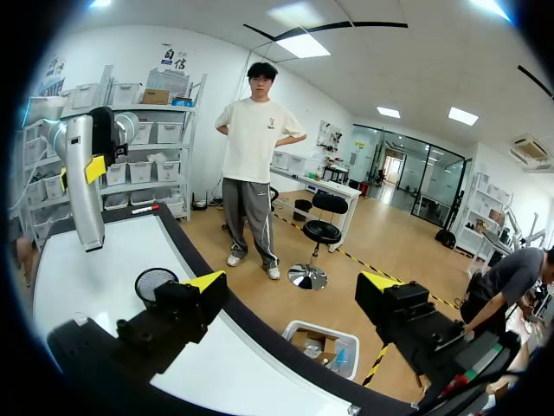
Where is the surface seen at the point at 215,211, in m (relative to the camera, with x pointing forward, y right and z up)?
(2.514, -1.055, -0.045)

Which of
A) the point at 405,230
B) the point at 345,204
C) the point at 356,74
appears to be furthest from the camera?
the point at 405,230

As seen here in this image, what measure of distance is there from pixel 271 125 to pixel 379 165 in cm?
522.5

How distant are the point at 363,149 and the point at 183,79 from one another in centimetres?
552.1

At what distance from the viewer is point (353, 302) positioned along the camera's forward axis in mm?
1382

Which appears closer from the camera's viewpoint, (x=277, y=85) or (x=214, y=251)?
(x=214, y=251)

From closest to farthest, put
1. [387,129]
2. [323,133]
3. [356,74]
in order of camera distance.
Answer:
1. [356,74]
2. [323,133]
3. [387,129]

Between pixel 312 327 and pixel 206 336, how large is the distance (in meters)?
0.738

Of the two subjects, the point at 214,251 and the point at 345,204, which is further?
the point at 214,251

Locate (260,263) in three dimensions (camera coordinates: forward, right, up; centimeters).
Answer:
(172.0, -26.8, -53.0)

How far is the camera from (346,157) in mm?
5757

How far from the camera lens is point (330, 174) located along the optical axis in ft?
13.892

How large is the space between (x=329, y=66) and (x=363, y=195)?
4019 millimetres

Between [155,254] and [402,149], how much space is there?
6.451 m

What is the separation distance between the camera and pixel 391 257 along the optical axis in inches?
86.97

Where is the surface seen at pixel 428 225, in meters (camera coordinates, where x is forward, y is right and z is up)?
(4.151, 4.104, -0.494)

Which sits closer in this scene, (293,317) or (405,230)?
(293,317)

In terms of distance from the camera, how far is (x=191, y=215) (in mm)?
2254

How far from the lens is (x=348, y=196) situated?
186.4 centimetres

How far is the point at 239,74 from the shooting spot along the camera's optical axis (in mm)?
2239

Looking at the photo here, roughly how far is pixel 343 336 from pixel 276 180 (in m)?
3.603

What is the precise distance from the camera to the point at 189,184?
1.881 meters

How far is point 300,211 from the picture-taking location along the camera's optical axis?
8.562ft
